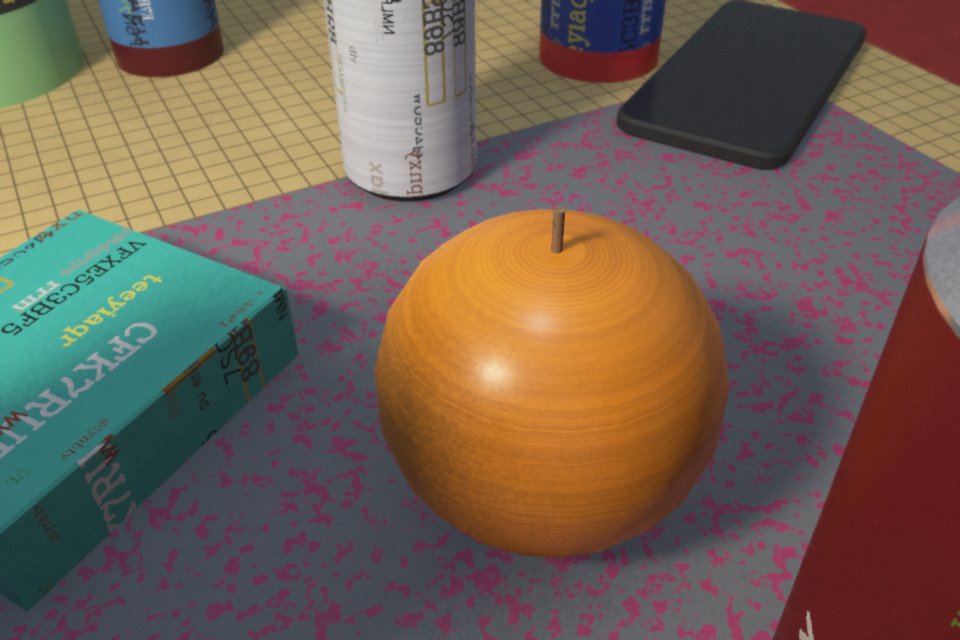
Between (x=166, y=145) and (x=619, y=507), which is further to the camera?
(x=166, y=145)

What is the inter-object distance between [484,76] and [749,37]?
13.2cm

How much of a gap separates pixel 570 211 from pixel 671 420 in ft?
0.192

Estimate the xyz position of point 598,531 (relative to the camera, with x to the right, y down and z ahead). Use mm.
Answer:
(25, 45, 190)

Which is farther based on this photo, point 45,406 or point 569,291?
point 45,406

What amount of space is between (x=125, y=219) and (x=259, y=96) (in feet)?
0.348

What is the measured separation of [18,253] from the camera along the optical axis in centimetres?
27.6

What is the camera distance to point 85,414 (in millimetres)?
224

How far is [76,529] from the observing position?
21.8 centimetres

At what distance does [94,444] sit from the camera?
0.216m

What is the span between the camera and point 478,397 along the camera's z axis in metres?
0.179

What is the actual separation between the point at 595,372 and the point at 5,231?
25.9 centimetres

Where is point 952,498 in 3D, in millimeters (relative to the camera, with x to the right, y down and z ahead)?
(52, 20, 99)

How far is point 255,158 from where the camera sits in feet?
1.231

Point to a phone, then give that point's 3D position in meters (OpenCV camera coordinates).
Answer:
(745, 84), at (0.119, -0.105, 0.403)

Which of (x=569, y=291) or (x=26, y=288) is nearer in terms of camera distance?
(x=569, y=291)

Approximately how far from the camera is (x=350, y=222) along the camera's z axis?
1.104 ft

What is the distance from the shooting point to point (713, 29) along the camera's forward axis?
1.476ft
